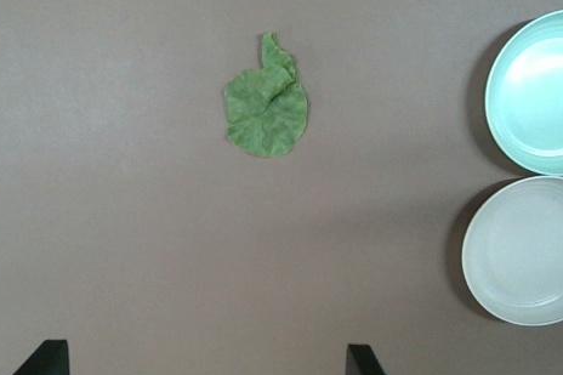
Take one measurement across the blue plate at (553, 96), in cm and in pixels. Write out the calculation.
Real size ≈ 19.3 cm
Edges: (553, 12), (553, 174)
Size in the image = 174 - 12 = 162 px
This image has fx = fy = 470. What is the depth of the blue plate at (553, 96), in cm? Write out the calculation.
Distance = focal length · real size / size in the image = 470 · 19.3 / 162 = 56.0 cm
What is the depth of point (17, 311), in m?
0.640
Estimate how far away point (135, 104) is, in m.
0.595
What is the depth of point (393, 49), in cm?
58.1
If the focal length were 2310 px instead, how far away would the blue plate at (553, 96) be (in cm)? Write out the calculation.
Distance = focal length · real size / size in the image = 2310 · 19.3 / 162 = 275.2 cm
